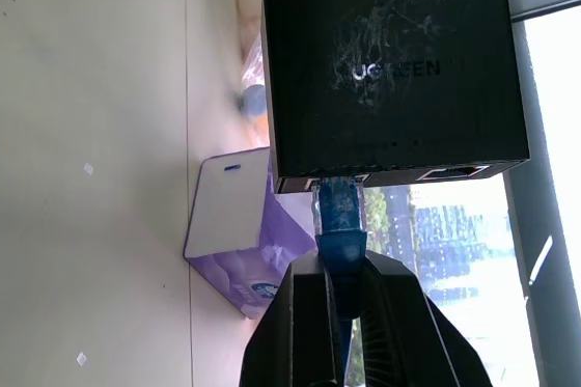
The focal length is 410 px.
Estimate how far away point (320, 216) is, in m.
0.09
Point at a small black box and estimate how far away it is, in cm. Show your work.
Position in the image: (392, 82)
Opposite edges: (267, 91), (517, 73)
Size in the image = sqrt((517 - 267)^2 + (91 - 73)^2) = 251 px
True size ≈ 5.1 cm
Depth = focal length * true size / size in the image = 410 * 5.1 / 251 = 8.3 cm
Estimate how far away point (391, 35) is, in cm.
8.3
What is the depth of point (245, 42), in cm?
55.1
